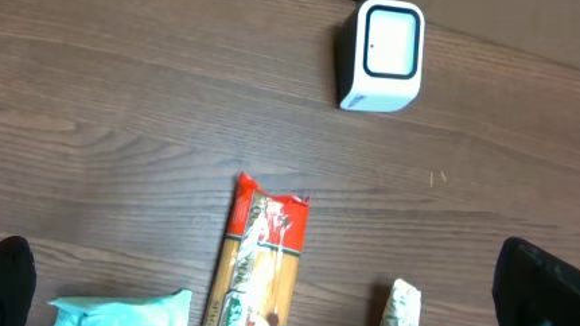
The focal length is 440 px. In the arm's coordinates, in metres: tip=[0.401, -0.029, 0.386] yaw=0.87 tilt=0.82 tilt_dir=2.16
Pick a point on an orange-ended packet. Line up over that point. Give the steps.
Orange-ended packet: at (245, 322)
Spot straight below the gripper: (151, 254)
Error right in the picture ~ 0.093 m
Error up in the picture ~ -0.063 m
Picture right, in the arm's axes = (cos(yaw), sin(yaw)) = (cos(0.87), sin(0.87)) = (0.645, 0.764)
Picture up, in the arm's axes = (-sin(yaw), cos(yaw)) = (-0.764, 0.645)
Move = error right * picture right + error up * picture up = 0.093 * (0.645, 0.764) + (-0.063) * (-0.764, 0.645) = (0.108, 0.030) m
Goal = tip + move = (0.401, -0.029) + (0.108, 0.030) = (0.509, 0.001) m
Length of the move = sqrt(0.108**2 + 0.030**2) = 0.112 m
Lined up already (within 0.02 m)? 0.112 >= 0.02, so no
